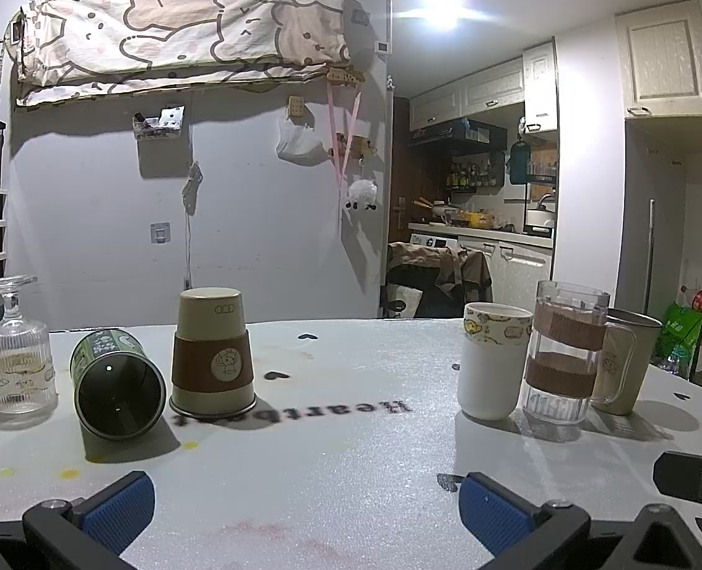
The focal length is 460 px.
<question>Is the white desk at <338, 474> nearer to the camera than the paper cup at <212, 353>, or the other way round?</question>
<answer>the white desk</answer>
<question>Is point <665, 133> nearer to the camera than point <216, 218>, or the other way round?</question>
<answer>point <216, 218></answer>
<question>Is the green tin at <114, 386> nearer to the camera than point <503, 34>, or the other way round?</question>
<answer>the green tin at <114, 386></answer>
